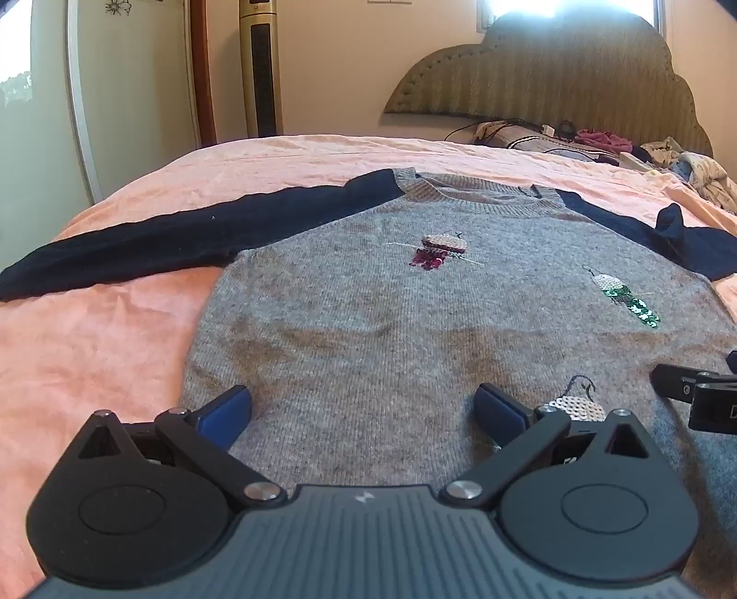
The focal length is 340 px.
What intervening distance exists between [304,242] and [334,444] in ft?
0.530

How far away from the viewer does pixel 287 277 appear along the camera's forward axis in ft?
0.689

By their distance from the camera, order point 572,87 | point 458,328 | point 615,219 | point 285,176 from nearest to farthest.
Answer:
1. point 458,328
2. point 615,219
3. point 285,176
4. point 572,87

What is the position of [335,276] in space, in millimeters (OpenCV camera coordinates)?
(-18, -19, 213)

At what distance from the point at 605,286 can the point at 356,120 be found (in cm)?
126.8

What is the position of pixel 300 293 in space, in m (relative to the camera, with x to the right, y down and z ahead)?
(-0.037, -0.008, 0.198)

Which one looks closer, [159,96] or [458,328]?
[458,328]

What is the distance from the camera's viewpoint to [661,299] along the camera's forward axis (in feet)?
0.652

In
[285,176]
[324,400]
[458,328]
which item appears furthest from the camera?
[285,176]

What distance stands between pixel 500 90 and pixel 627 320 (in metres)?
1.339

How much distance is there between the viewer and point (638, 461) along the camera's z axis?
0.172 feet

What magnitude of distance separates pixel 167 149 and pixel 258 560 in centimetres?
131.3

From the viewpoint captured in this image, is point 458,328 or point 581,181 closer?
point 458,328

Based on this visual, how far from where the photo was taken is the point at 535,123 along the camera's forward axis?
1.178 m

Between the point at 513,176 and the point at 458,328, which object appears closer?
the point at 458,328

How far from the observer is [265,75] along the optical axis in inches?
36.86

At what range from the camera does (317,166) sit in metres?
0.436

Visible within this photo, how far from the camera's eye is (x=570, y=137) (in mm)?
1172

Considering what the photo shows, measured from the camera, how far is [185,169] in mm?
460

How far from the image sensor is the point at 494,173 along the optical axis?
42.5 cm

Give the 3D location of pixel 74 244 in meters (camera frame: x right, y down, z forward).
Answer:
(-0.294, -0.063, 0.255)

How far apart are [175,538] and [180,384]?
0.393 feet

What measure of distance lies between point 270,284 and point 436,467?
14.2 centimetres
